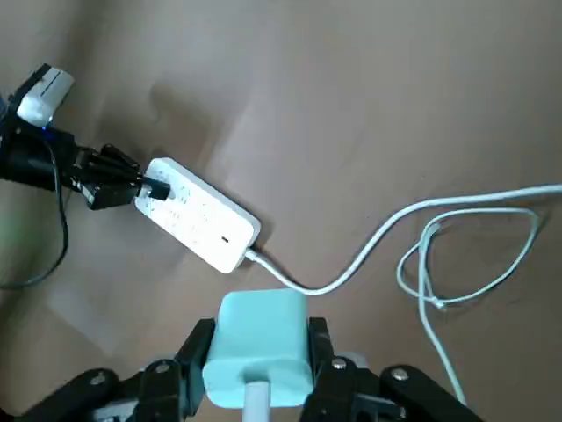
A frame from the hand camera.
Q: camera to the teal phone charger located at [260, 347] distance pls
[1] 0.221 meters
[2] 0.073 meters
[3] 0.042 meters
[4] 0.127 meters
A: [4] 0.127 meters
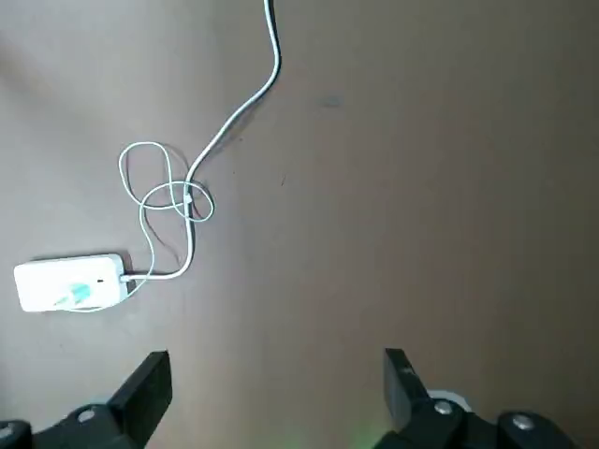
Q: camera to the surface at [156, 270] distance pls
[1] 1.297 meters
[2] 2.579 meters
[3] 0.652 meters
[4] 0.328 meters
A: [3] 0.652 meters
